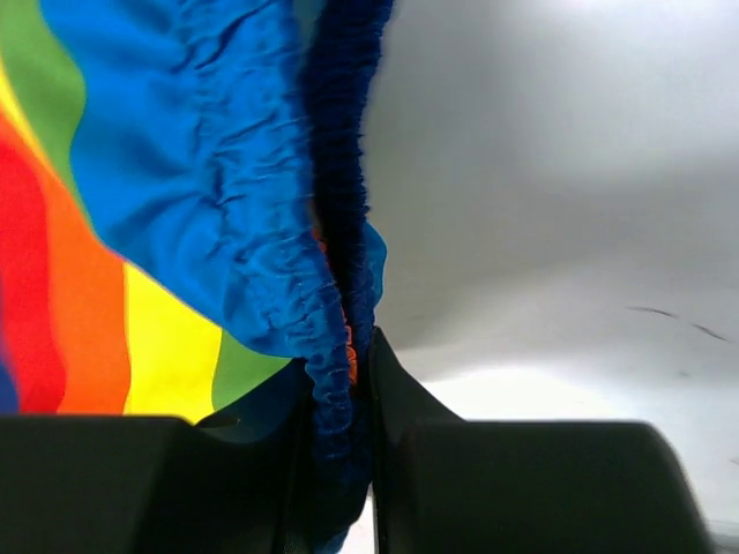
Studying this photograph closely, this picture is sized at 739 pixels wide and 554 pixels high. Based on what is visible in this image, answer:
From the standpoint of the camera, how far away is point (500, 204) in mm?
188

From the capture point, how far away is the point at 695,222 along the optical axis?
0.16m

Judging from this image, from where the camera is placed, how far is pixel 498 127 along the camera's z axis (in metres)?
0.17

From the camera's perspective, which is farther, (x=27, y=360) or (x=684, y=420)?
(x=27, y=360)

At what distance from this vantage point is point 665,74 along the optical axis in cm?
13.6

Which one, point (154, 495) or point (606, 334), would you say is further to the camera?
point (606, 334)

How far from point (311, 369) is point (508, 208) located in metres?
0.12

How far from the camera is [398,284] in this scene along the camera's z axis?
244 millimetres

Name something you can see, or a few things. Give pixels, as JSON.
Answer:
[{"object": "shorts", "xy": [208, 162]}]

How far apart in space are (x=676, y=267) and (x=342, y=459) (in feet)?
0.48

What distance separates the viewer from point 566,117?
15.6 centimetres

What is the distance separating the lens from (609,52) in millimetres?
140

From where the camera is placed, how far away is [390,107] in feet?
0.61

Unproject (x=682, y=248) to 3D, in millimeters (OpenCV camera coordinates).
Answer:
(114, -13, 163)

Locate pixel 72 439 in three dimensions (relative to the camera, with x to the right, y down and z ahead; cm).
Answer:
(-2.1, 1.1, 3.2)

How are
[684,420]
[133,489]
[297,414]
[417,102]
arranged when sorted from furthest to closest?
1. [684,420]
2. [417,102]
3. [297,414]
4. [133,489]

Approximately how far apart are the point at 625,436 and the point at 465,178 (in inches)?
6.56

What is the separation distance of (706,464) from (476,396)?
114 mm
